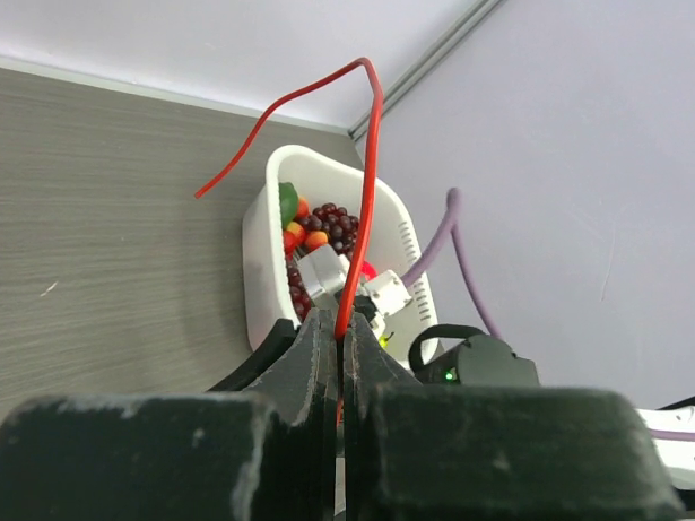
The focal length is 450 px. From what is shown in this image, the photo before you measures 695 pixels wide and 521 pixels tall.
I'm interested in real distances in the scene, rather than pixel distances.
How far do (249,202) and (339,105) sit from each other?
382mm

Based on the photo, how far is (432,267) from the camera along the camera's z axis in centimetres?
98.3

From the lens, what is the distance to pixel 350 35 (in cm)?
82.9

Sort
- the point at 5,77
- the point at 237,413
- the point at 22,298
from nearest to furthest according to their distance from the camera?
1. the point at 237,413
2. the point at 22,298
3. the point at 5,77

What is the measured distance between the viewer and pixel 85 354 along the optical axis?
494 mm

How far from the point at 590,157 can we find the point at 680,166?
13.0 centimetres

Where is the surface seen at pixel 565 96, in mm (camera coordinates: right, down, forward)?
(385, -289, 779)

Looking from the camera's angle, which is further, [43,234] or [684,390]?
[684,390]

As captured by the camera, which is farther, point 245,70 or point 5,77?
point 245,70

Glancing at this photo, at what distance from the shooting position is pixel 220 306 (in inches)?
24.93

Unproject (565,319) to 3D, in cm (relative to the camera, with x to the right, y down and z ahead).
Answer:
(39.4, 10.6, 79.4)

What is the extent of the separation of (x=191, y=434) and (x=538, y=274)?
0.873 m

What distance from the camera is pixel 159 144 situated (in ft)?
2.293

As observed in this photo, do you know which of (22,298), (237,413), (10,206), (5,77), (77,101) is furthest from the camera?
(77,101)

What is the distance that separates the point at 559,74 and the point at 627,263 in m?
0.352

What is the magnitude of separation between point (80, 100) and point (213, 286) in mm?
334

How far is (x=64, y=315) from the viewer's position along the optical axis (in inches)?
19.67

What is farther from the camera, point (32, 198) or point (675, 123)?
point (675, 123)

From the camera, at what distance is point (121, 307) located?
54.4 cm

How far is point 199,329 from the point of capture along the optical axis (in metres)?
0.597

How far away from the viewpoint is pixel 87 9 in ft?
1.979

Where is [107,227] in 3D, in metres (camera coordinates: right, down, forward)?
(-0.315, -0.043, 0.581)

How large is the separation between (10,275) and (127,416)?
57.4 cm
